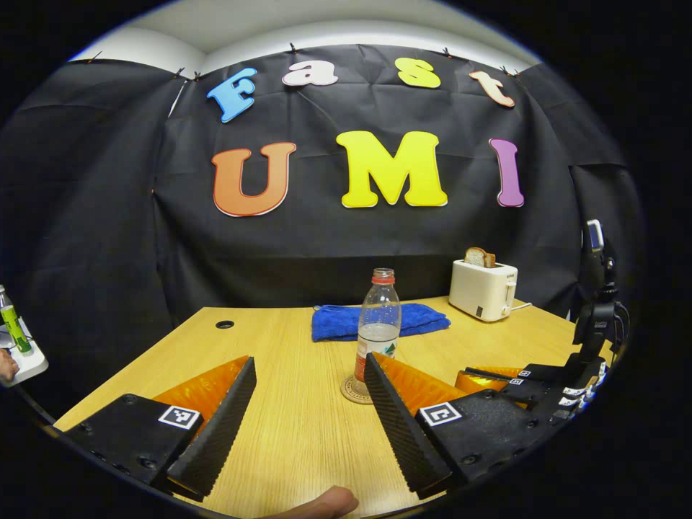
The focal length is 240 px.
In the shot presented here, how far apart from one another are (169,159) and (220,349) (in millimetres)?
698

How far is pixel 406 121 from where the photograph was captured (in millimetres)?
583

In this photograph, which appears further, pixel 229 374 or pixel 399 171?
pixel 399 171

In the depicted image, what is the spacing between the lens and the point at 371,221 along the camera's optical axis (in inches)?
23.90

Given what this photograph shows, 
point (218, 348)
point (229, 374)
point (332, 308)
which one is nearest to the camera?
point (229, 374)

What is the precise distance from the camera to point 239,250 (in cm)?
58.8

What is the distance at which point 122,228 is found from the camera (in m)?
0.41

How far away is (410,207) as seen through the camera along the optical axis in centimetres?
60.9

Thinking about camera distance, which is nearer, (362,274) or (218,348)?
(218,348)

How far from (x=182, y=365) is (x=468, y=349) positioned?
51.4 cm

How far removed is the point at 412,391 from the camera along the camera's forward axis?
0.09 meters

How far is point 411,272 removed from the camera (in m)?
0.64

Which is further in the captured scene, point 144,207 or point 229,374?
point 144,207

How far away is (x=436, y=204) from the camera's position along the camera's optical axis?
2.008 ft

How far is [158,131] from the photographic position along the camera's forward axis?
48.8 cm

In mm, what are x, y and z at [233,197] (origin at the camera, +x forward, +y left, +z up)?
(581, 315, 204)

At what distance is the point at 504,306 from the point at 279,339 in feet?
1.73

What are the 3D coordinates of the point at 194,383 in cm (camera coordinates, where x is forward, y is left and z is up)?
(8.0, 7.2, -7.1)

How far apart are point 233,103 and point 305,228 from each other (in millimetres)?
601

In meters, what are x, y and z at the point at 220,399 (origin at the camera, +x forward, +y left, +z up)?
(0.073, 0.053, -0.071)

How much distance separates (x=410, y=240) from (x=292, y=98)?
2.106ft

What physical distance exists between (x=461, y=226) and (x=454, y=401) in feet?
2.15

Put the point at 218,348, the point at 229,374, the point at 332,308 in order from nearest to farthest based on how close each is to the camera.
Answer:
1. the point at 229,374
2. the point at 218,348
3. the point at 332,308
